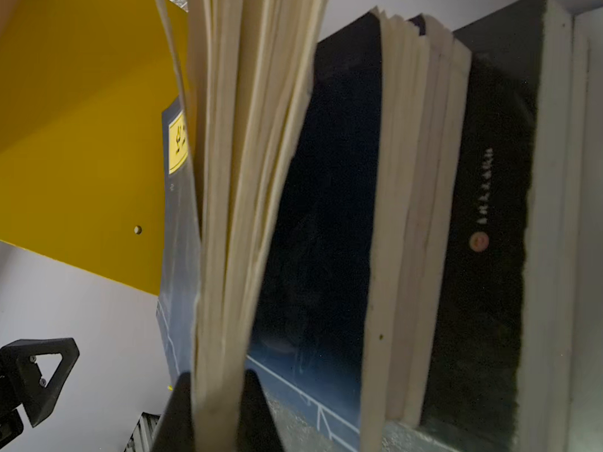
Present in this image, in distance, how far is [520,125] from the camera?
14.3cm

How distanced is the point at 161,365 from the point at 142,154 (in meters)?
0.578

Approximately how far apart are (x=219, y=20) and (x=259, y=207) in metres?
0.037

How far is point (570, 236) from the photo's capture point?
14.7cm

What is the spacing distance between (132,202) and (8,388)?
0.193 m

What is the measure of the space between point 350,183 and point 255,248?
6.6 centimetres

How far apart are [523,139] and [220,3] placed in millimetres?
112

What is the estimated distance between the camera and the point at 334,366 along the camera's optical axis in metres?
0.134

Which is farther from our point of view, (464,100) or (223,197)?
(464,100)

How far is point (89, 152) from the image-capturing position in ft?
0.751

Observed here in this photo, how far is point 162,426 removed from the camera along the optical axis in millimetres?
73

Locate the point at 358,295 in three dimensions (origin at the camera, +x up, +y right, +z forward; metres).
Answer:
(-0.020, 0.016, 0.130)

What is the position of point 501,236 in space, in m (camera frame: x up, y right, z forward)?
(-0.002, 0.060, 0.138)

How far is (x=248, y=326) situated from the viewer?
0.081 meters

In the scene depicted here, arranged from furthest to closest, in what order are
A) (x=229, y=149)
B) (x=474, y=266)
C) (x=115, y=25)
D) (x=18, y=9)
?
(x=115, y=25), (x=18, y=9), (x=474, y=266), (x=229, y=149)

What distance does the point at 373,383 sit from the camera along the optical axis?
12.7 cm

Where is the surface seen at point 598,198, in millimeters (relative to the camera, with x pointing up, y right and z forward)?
(10, 95, 151)

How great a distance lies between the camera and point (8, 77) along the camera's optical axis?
19.4 cm

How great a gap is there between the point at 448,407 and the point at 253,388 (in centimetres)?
7.3

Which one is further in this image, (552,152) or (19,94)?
(19,94)

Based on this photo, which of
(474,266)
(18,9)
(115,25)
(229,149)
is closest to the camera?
(229,149)

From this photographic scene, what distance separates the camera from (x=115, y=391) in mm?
682

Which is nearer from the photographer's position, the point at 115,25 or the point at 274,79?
the point at 274,79
